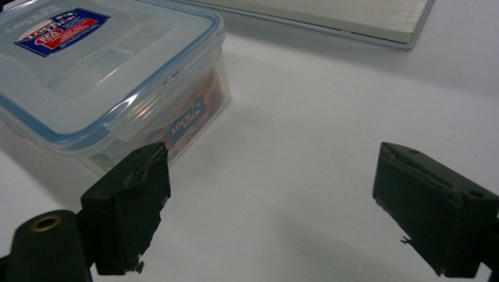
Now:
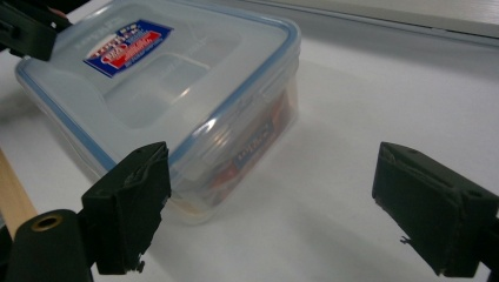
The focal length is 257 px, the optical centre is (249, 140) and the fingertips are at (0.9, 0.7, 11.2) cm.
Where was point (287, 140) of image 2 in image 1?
[222, 121]
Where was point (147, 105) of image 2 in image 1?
[81, 79]
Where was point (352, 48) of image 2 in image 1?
[276, 44]
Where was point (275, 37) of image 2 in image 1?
[201, 25]
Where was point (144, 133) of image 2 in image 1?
[77, 102]
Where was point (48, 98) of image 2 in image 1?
out of view
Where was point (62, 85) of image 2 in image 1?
out of view
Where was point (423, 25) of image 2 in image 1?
[334, 27]
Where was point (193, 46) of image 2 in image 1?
[128, 31]
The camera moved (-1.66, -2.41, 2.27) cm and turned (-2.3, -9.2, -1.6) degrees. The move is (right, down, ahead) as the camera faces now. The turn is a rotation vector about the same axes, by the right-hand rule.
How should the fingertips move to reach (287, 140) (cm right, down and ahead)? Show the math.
Match in image 1: (222, 121)
Lens distortion: small
Corrected for the turn = (222, 121) rotated by (2.3, 9.2, 1.6) degrees = (264, 110)
Shift in y = 110 - 140 = -30 px
Pixels from centre = 110 - 140 = -30 px
Depth = (focal length * move down - pixels from centre * move ahead) / shift = (257 * (-2.41) - (-30) * 2.27) / (-30) = (-619.37 - (-68.1)) / (-30) = -551.27 / (-30) = 18.4 cm
Right of the camera = (x - centre x) * depth / focal length = (287 - 249) * 18.4 / 257 = 2.7 cm
Down from the camera = (y - centre y) * depth / focal length = (140 - 140) * 18.4 / 257 = 0.0 cm
Offset = (right, down, depth) - fingertips = (2.7, 0.0, 18.4) - (0.9, 0.7, 11.2) = (1.8, -0.7, 7.2) cm
Between the fingers? no
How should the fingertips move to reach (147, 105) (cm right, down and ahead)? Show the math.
Match in image 1: (81, 79)
Lens distortion: small
Corrected for the turn = (81, 79) rotated by (2.3, 9.2, 1.6) degrees = (135, 70)
Shift in y = 70 - 105 = -35 px
Pixels from centre = 70 - 140 = -70 px
Depth = (focal length * move down - pixels from centre * move ahead) / shift = (257 * (-2.41) - (-70) * 2.27) / (-35) = (-619.37 - (-158.9)) / (-35) = -460.47 / (-35) = 13.2 cm
Right of the camera = (x - centre x) * depth / focal length = (147 - 249) * 13.2 / 257 = -5.2 cm
Down from the camera = (y - centre y) * depth / focal length = (105 - 140) * 13.2 / 257 = -1.8 cm
Offset = (right, down, depth) - fingertips = (-5.2, -1.8, 13.2) - (0.9, 0.7, 11.2) = (-6.1, -2.5, 2.0) cm
Between the fingers? no
